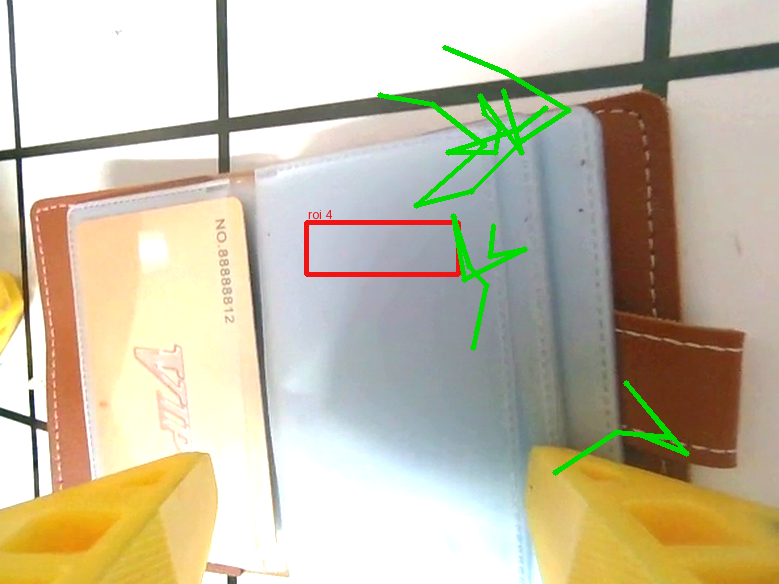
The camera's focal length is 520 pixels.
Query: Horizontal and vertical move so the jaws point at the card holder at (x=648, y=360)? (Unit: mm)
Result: Right: 47 millimeters, then up: 22 millimeters
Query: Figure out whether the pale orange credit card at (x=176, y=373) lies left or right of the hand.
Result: Left
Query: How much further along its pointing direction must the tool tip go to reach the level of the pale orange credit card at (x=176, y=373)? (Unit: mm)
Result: 38 millimeters
